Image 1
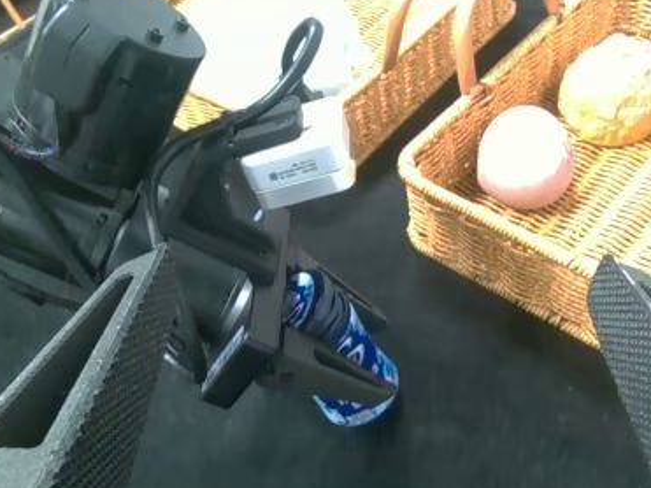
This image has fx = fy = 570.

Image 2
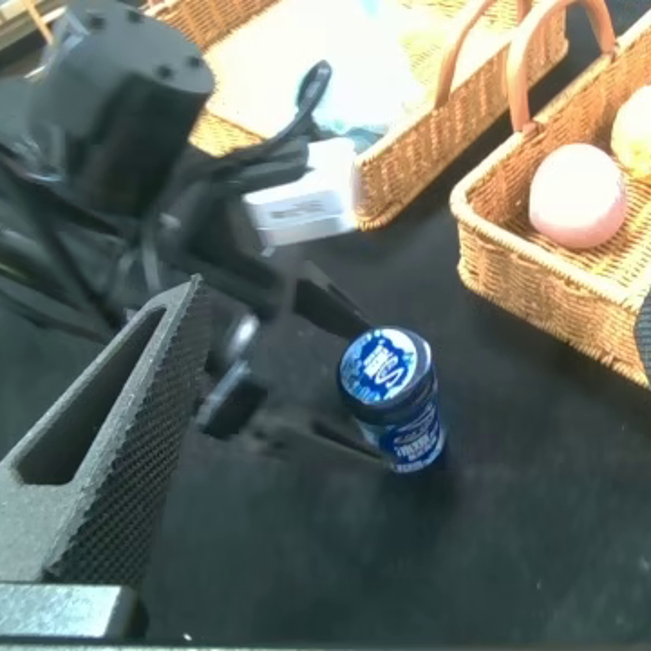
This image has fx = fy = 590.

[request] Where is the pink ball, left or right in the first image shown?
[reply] Right.
